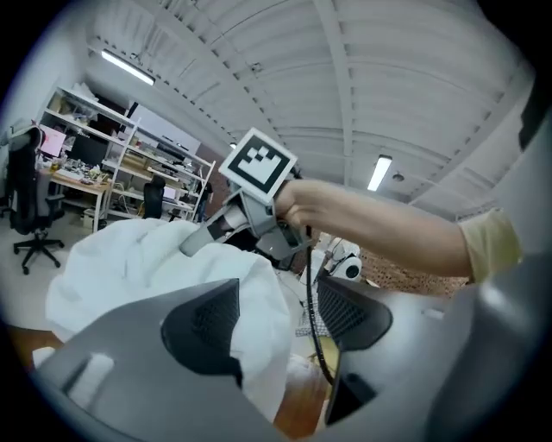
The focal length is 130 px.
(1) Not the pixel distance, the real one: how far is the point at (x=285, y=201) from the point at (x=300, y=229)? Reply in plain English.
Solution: Just about 5.4 cm.
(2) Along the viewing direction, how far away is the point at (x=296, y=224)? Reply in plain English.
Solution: I'd say 21.8 cm.
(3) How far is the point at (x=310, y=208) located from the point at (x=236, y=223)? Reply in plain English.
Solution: My estimate is 12.4 cm.
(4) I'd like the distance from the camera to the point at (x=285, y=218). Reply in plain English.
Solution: Close to 21.9 cm.
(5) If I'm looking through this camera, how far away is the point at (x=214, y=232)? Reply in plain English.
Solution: Close to 20.6 cm.
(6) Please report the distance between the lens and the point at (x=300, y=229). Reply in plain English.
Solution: The camera is 22.1 cm from the point at (x=300, y=229).
